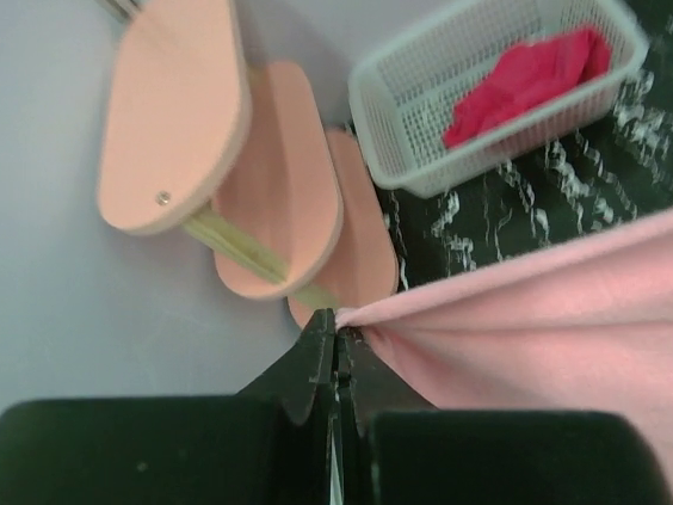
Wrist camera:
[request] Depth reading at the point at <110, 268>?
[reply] 45.3 cm
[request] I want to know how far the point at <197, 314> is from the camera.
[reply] 53.6 cm
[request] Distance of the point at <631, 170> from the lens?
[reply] 56.4 cm
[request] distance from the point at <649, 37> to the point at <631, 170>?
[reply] 21.1 cm
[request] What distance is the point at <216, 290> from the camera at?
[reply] 58.3 cm
